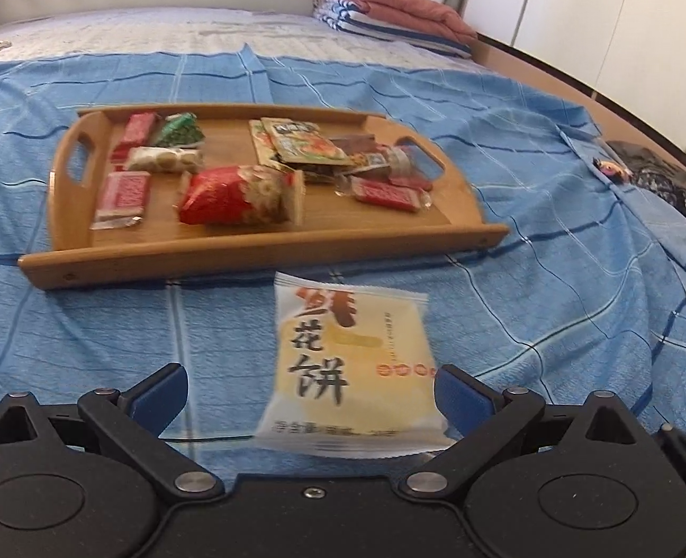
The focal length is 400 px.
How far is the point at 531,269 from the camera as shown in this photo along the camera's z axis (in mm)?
335

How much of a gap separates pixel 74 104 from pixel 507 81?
95.8 cm

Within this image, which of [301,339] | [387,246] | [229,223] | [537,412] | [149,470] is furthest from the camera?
[387,246]

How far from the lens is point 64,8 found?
37.62 inches

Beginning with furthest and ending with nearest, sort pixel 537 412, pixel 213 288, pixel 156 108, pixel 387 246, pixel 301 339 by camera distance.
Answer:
1. pixel 156 108
2. pixel 387 246
3. pixel 213 288
4. pixel 301 339
5. pixel 537 412

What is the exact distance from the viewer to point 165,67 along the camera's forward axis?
1.663ft

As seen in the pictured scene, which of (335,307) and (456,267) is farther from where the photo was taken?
(456,267)

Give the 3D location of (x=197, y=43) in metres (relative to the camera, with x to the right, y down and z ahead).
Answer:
(-0.312, -0.518, 0.715)

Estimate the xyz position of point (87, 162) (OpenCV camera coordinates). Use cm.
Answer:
(-21.5, -9.9, 27.5)

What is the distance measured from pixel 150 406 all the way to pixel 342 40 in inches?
47.90

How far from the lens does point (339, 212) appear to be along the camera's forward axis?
0.309 meters

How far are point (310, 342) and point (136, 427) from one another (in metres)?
0.121

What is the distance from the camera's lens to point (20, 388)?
0.462 feet

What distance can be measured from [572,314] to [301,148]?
0.283 m

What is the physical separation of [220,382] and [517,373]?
17.4cm

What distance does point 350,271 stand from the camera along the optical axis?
0.890 ft

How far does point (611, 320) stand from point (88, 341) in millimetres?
397

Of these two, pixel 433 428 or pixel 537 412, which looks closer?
pixel 537 412

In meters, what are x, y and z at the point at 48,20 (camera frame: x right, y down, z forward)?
(-1.044, -0.938, 0.890)

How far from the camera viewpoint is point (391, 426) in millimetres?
160

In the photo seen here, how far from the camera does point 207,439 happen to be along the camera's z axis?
15.9cm

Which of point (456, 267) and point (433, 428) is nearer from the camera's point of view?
point (433, 428)

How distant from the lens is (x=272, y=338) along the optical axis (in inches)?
8.43
